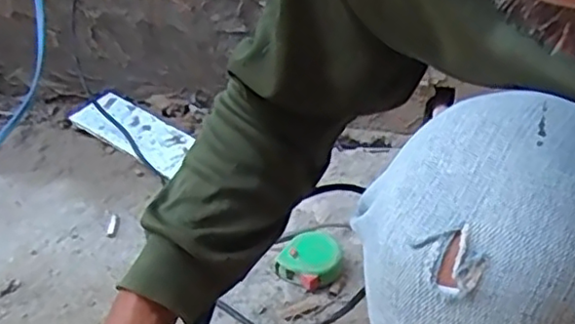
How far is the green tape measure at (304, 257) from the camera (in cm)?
72.9
